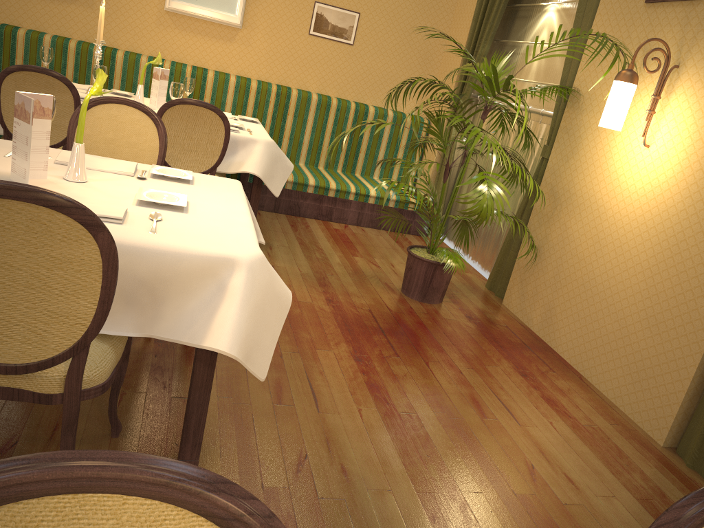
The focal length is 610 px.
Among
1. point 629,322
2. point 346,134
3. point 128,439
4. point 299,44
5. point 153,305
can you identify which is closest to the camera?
point 153,305

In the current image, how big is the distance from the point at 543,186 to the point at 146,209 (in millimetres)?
2874

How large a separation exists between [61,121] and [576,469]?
3214 millimetres

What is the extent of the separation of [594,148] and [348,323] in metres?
1.78

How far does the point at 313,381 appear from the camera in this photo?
8.82 ft

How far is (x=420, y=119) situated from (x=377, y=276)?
2.34 meters

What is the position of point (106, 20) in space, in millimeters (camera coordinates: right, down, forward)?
(-2102, -2084, 5228)

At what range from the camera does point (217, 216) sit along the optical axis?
205 centimetres

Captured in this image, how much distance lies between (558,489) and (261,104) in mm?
4309

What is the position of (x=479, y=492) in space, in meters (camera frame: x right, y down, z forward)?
(0.46, 0.82, 2.20)

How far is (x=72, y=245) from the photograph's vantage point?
4.36 ft

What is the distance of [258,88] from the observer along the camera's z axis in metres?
5.53

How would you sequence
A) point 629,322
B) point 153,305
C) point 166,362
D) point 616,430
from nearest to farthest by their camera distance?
point 153,305 → point 166,362 → point 616,430 → point 629,322

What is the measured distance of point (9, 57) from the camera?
197 inches

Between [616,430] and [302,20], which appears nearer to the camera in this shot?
[616,430]

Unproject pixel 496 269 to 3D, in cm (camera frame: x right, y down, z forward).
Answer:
(107, 4, 451)

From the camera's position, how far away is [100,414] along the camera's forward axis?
213 centimetres

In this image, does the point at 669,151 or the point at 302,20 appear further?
the point at 302,20

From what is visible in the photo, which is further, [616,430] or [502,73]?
[502,73]

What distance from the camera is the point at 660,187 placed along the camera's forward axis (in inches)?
121

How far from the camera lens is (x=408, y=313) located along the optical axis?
373cm

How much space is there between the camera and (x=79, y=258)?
135 cm

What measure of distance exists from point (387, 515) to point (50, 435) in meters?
1.12
